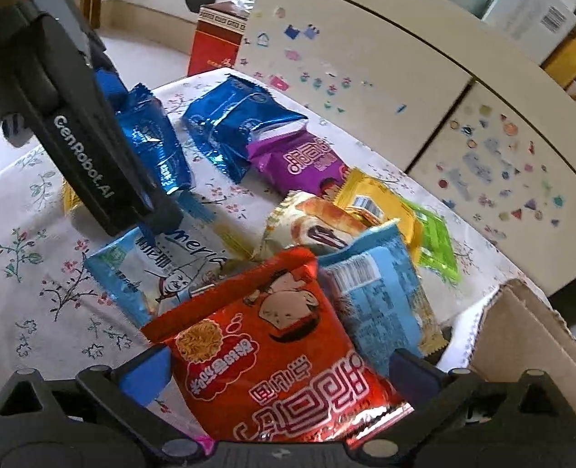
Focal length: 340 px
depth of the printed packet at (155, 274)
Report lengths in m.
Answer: approx. 0.189 meters
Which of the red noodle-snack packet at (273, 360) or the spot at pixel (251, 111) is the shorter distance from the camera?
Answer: the red noodle-snack packet at (273, 360)
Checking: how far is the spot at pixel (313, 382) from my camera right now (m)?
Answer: approx. 0.129 meters
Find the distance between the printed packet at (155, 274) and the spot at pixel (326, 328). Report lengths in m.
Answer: approx. 0.109 meters
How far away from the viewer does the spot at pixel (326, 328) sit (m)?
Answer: approx. 0.140 meters
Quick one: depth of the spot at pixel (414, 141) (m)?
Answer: approx. 0.361 meters
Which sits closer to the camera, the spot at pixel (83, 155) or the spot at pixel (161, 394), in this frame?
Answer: the spot at pixel (83, 155)
